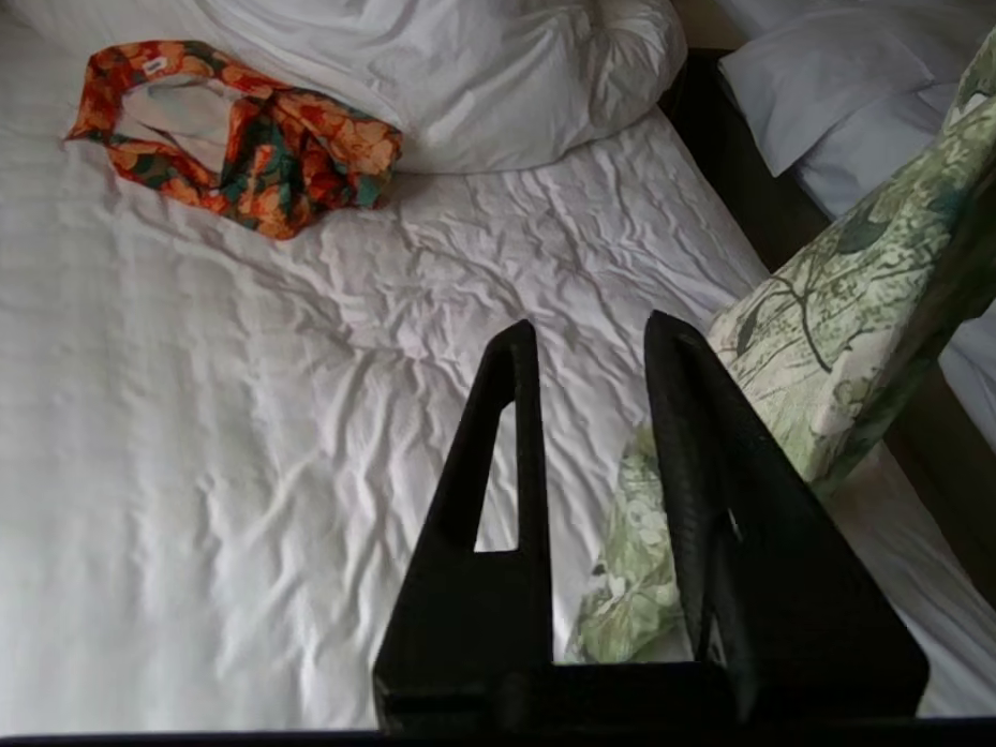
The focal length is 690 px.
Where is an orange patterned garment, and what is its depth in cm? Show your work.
Position in the image: (246, 145)
Opposite edges: (85, 76), (375, 202)
Apparent span = √((375 − 85)² + (202 − 76)²) = 316 px
Real span ≈ 44.8 cm
Distance = focal length × real span ÷ apparent span = 690 × 44.8 ÷ 316 = 97.8 cm
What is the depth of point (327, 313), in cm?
89.9
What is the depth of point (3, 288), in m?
0.802
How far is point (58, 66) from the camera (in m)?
1.040
